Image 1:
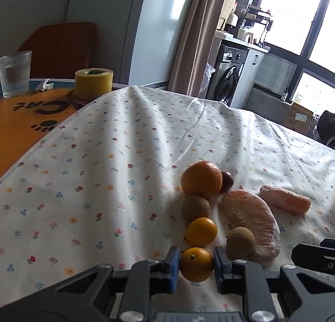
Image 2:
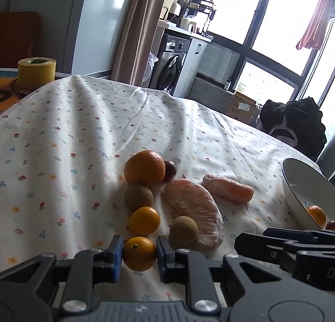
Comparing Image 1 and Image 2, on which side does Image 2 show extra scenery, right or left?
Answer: right
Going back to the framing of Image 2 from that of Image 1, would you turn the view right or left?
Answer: right
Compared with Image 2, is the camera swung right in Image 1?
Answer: no
